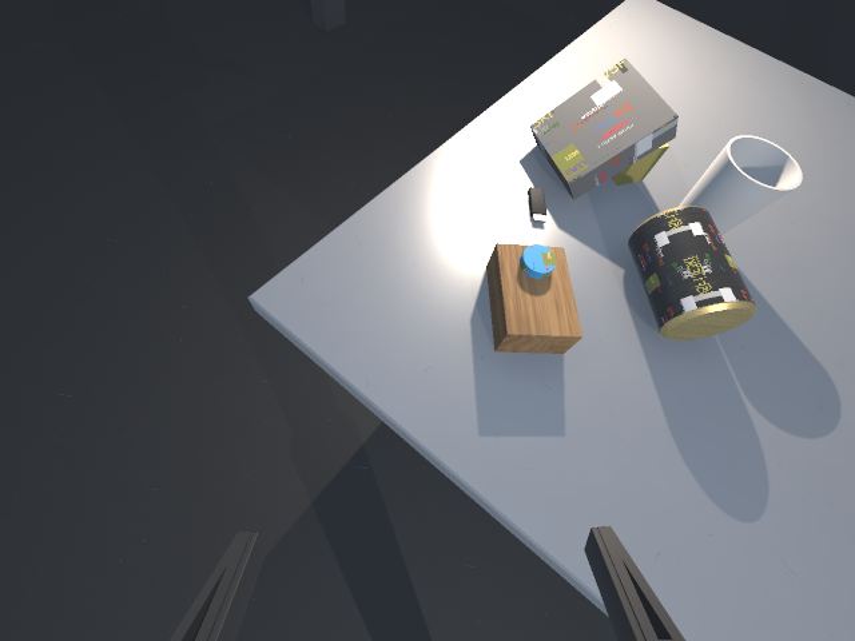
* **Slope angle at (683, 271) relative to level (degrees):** 48°
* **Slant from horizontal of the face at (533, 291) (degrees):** 0°
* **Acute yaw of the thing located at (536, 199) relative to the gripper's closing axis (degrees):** 88°
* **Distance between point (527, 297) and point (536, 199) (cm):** 15.5 centimeters
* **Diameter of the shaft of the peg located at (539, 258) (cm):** 3.1 centimeters
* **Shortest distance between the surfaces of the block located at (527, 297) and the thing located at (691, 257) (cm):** 8.0 centimeters
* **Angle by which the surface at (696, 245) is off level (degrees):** 20°
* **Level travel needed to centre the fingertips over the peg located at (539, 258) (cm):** 24.1 centimeters
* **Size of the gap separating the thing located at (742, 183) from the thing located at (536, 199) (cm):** 14.5 centimeters
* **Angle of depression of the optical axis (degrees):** 63°
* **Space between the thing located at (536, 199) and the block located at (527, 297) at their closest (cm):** 6.0 centimeters
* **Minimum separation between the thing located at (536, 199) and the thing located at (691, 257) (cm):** 8.5 centimeters
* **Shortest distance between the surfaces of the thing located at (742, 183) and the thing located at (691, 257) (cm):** 1.4 centimeters
